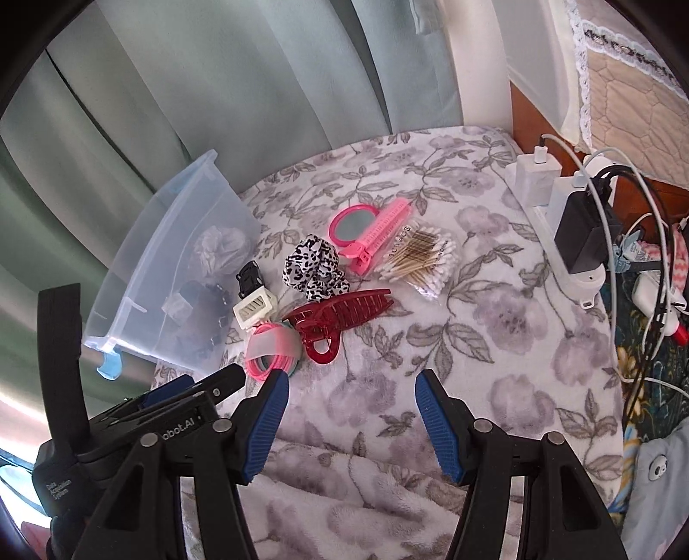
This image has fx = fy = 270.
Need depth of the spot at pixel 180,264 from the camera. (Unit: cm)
26.1 centimetres
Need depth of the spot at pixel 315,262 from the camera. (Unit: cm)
26.2 centimetres
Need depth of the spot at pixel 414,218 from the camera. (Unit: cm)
26.9 centimetres
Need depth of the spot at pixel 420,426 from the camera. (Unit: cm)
19.5 centimetres
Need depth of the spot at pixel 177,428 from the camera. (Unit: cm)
10.0 centimetres
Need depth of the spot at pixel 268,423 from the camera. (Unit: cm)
8.8 centimetres
